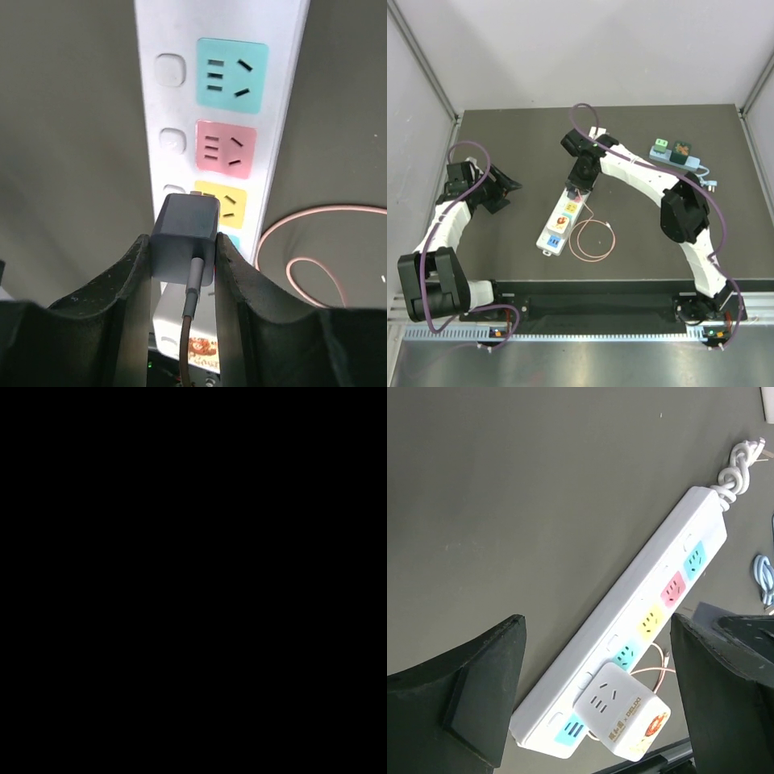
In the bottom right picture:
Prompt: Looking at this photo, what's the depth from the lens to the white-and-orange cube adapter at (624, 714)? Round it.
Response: Looks like 0.24 meters.

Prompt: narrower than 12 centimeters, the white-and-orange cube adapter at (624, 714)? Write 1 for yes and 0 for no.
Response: 1

